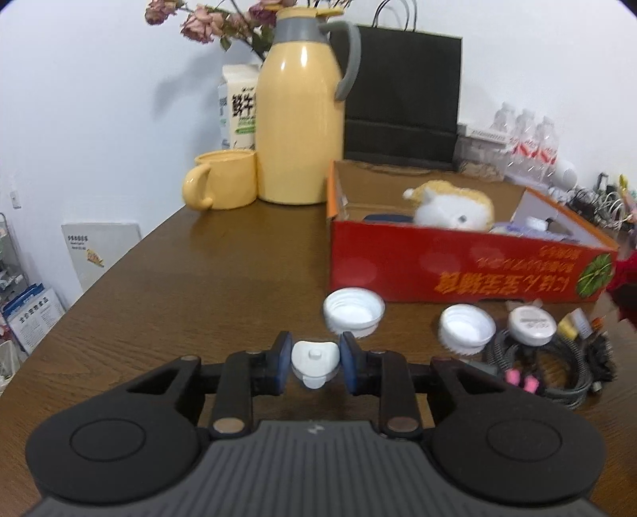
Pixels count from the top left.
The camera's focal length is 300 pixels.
If you measured from the camera, would the black paper bag at column 402, row 100 or the small white heart-shaped cap at column 315, row 360 be closer? The small white heart-shaped cap, it seems.
If you measured from the camera, would the surface at column 533, row 364 or the box at column 458, row 271 be closer? The surface at column 533, row 364, it seems.
If you measured from the camera, would the surface at column 443, row 208 or the yellow mug at column 223, row 179 be closer? The surface at column 443, row 208, it seems.
If you measured from the camera, would the surface at column 247, row 387 or the yellow thermos at column 301, row 119 be closer? The surface at column 247, row 387, it seems.
If you measured from the camera, would the surface at column 200, row 319 or the surface at column 280, row 32 be closer? The surface at column 200, row 319, it seems.
